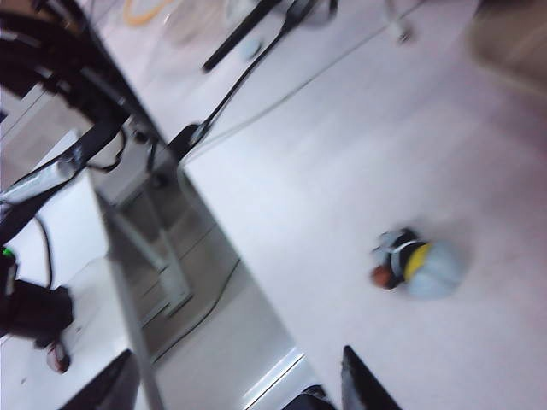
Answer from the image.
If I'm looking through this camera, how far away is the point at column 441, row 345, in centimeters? 25.4
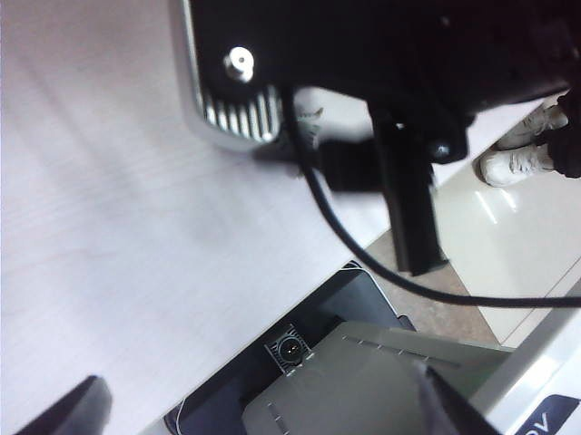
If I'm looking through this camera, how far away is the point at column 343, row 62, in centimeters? 13.4
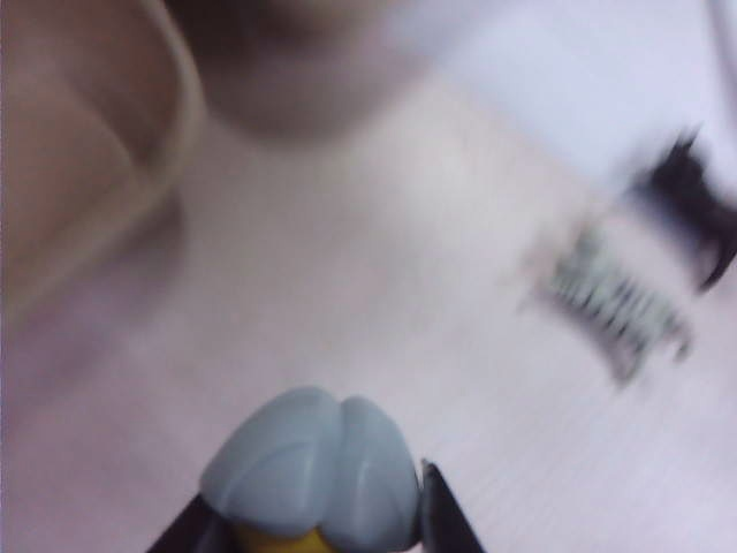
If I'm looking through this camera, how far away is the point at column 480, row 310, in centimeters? 20.1
